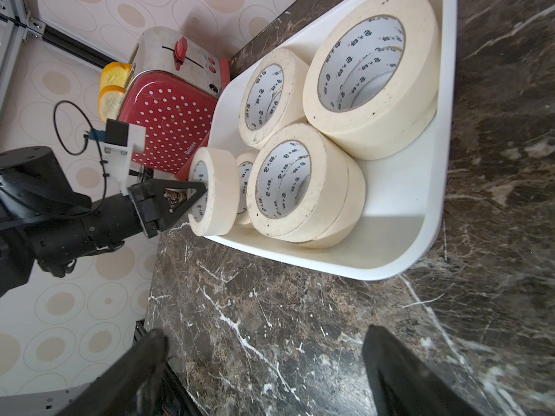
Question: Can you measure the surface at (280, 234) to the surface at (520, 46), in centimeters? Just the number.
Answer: 24.0

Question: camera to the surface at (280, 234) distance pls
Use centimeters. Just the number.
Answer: 22.7

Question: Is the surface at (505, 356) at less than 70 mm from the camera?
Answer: No.

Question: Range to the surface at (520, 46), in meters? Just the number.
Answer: 0.193

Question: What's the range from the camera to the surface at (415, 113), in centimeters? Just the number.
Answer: 19.2

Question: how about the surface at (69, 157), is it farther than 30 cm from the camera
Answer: Yes.

